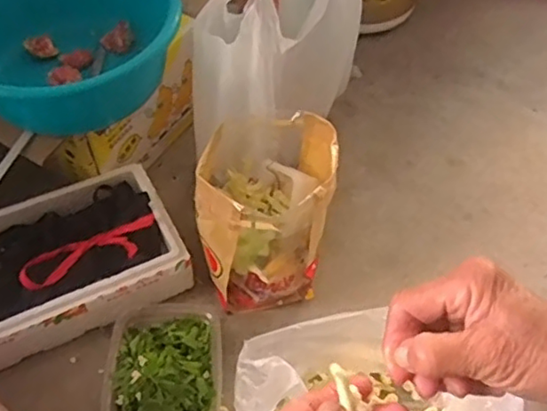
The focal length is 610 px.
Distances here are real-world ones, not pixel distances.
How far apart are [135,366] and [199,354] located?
0.268 feet

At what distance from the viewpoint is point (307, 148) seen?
865 millimetres

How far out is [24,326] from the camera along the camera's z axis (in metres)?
0.766

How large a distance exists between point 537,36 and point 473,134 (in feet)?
1.259

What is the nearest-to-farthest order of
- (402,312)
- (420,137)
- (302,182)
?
1. (402,312)
2. (302,182)
3. (420,137)

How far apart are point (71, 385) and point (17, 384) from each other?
0.230 ft

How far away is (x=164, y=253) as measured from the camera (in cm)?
84.1

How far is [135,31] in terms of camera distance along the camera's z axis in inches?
35.60

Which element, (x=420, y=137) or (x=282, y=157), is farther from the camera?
(x=420, y=137)

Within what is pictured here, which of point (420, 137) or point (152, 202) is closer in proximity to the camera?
point (152, 202)

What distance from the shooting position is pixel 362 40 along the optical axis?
1.184 m

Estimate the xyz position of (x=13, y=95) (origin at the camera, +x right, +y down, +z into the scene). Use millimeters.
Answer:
(-316, -133, 740)

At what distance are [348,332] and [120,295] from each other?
0.304m

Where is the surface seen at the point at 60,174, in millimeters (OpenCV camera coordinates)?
(-338, -49, 967)

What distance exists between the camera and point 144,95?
2.806 ft

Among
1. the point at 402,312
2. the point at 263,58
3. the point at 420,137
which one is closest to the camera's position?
the point at 402,312

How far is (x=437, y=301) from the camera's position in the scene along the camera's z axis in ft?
1.093

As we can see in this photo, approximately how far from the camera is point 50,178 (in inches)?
37.92

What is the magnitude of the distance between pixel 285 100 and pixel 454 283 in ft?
2.329

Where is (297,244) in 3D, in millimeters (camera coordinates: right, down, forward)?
(33, 52, 826)

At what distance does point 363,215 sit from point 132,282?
0.377 meters

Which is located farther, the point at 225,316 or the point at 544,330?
the point at 225,316

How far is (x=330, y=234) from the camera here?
3.099ft
